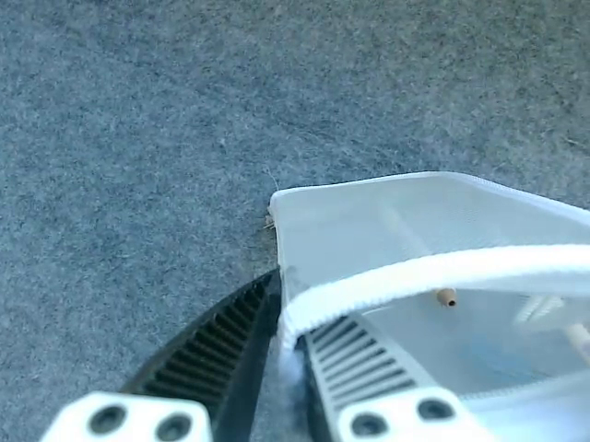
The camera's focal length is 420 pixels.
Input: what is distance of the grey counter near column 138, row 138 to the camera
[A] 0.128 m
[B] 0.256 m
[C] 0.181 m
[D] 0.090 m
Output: [B] 0.256 m
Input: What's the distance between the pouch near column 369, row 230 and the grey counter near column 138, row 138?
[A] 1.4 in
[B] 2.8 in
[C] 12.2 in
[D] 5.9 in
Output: [D] 5.9 in
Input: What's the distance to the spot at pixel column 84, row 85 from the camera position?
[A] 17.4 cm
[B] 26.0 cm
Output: [B] 26.0 cm
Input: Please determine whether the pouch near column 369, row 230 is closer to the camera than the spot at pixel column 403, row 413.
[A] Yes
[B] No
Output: [B] No
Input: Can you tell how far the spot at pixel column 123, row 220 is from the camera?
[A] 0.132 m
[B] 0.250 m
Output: [B] 0.250 m
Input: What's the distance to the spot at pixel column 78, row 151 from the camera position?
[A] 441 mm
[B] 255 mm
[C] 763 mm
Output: [B] 255 mm
